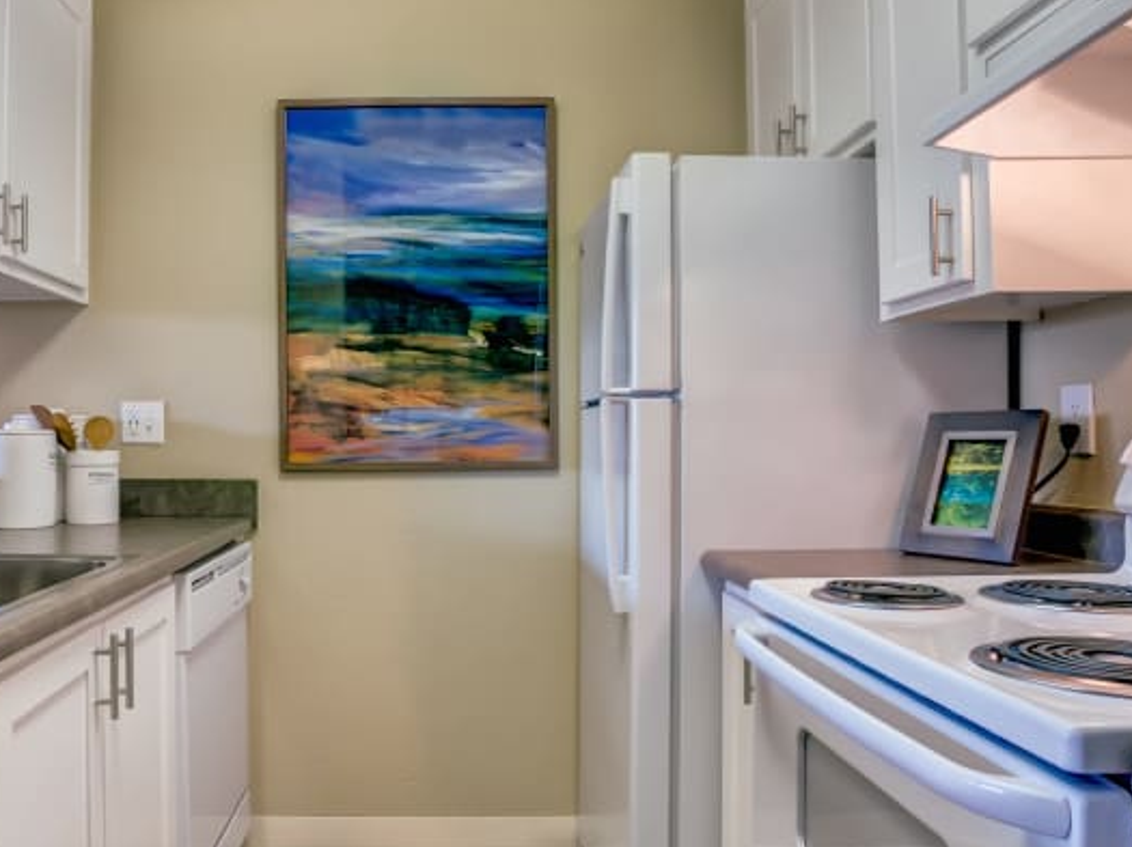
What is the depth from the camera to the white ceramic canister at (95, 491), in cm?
232.4
